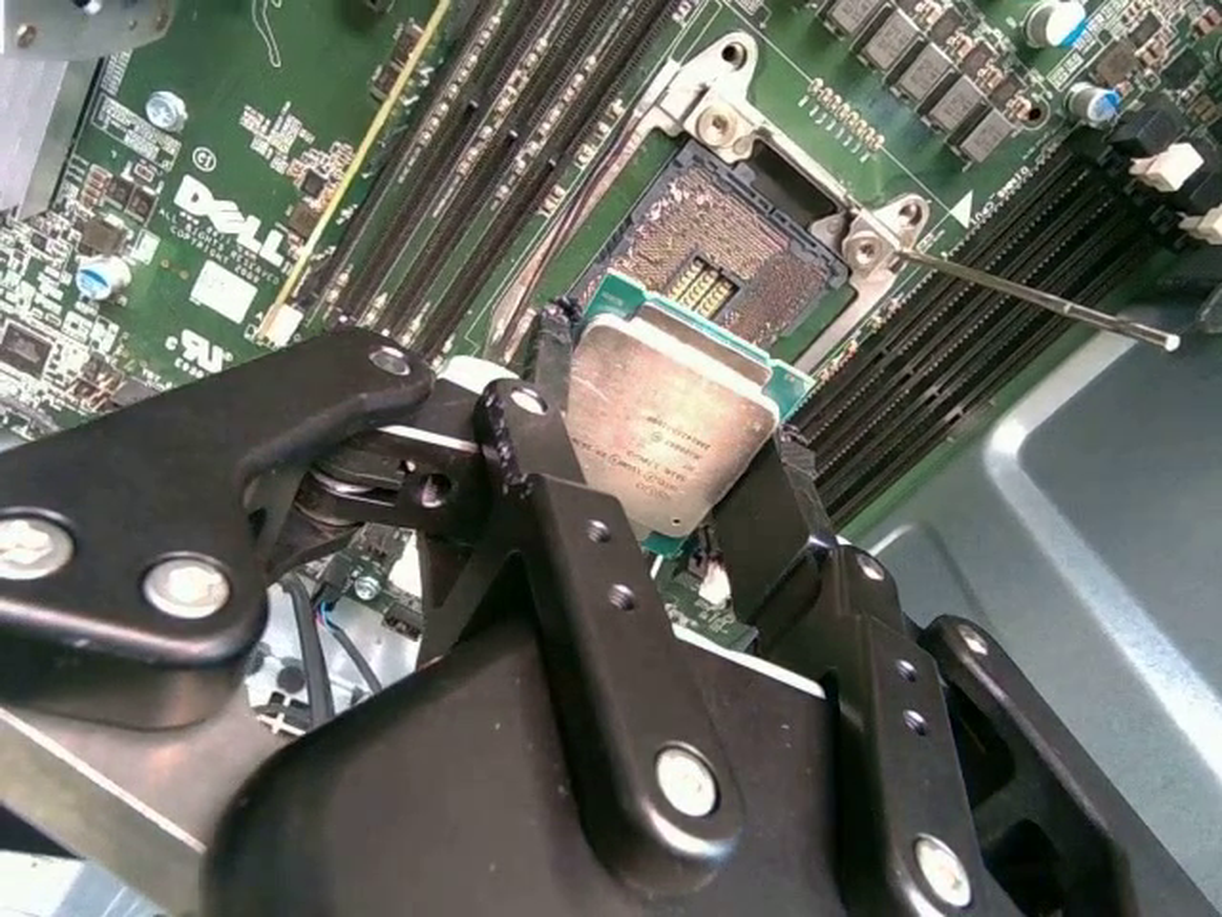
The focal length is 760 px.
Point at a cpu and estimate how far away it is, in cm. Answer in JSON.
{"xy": [669, 421], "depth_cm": 14.2}
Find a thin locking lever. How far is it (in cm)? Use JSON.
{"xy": [1041, 297], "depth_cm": 13.7}
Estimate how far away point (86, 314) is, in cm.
18.8
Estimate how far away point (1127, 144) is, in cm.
15.5
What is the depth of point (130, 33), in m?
0.126
